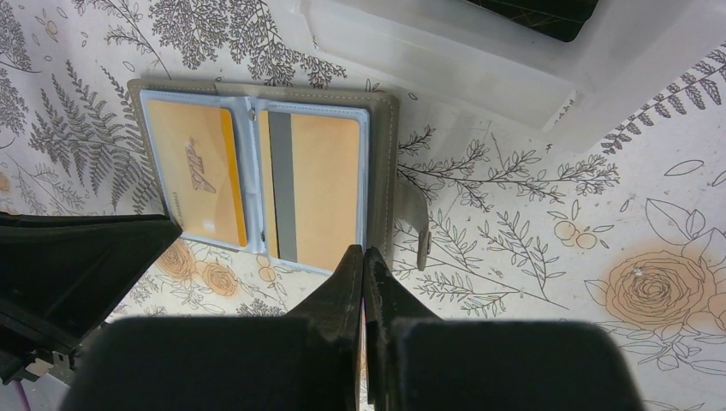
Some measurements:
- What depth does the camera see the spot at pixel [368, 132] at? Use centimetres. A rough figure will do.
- 17 cm
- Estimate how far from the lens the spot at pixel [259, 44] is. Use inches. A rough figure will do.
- 7 in
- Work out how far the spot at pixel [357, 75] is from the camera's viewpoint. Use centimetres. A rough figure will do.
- 17 cm
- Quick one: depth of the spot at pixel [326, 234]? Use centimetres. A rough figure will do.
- 20 cm
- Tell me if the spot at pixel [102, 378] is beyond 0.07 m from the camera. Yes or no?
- No
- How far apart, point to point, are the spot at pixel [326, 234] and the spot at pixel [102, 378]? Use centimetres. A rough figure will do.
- 17 cm
